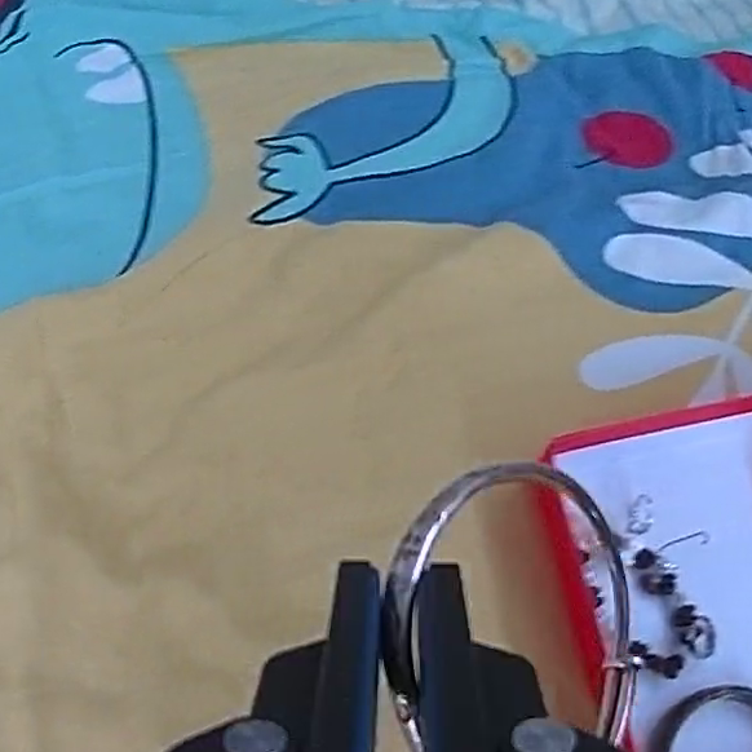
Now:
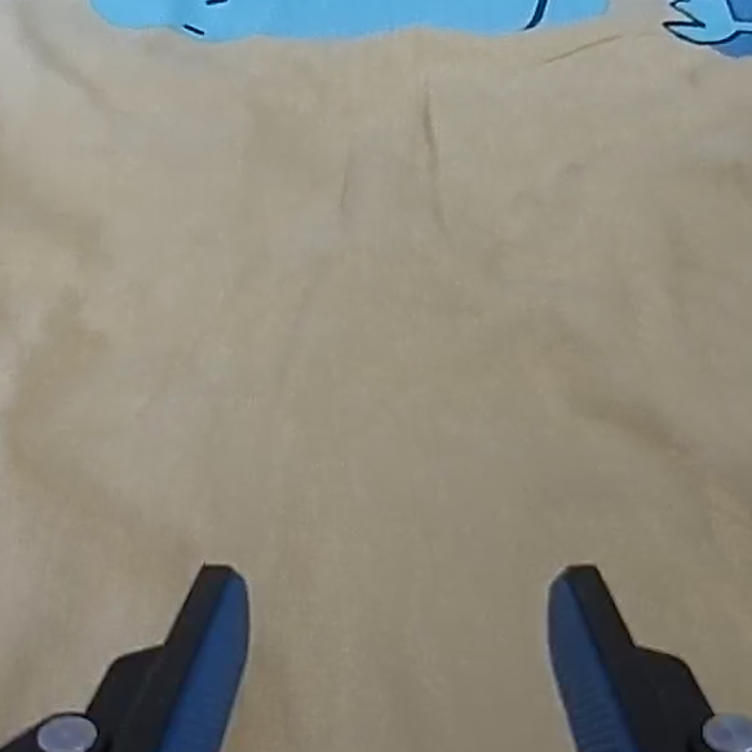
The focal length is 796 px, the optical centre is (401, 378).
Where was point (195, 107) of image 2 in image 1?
out of view
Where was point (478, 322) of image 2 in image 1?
[123, 599]
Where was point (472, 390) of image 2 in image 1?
[129, 656]
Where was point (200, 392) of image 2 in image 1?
out of view
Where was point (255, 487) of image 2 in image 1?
out of view
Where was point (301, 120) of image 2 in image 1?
out of view
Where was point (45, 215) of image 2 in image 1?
out of view
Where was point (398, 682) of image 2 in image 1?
out of view
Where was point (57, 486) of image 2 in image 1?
out of view
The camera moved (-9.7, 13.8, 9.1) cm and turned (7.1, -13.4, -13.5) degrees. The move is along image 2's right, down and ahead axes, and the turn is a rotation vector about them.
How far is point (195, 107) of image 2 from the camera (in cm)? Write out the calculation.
Match in image 1: out of view, so can't triangulate
Estimated depth ≈ 33.1 cm
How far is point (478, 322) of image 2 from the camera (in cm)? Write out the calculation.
Match in image 1: (123, 599)
Lens distortion: too large to triangulate
Estimated depth ≈ 25.6 cm
